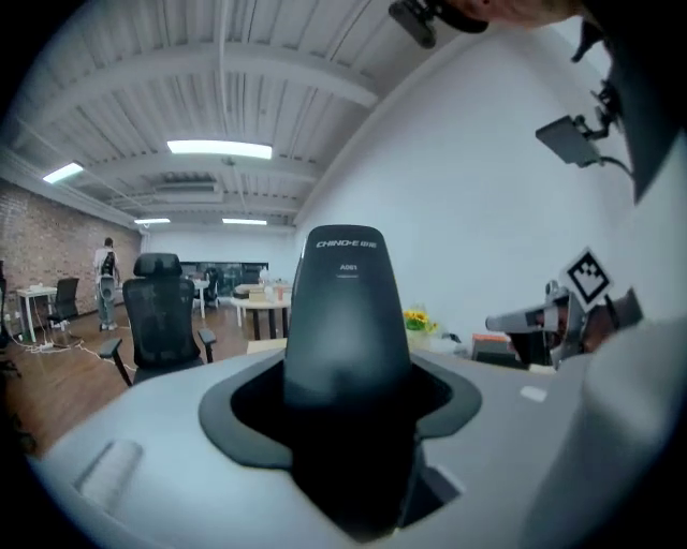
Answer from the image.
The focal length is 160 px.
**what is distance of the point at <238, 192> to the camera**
approximately 331.0 cm

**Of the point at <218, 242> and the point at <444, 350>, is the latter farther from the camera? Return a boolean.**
false

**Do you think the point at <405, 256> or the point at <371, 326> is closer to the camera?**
the point at <371, 326>

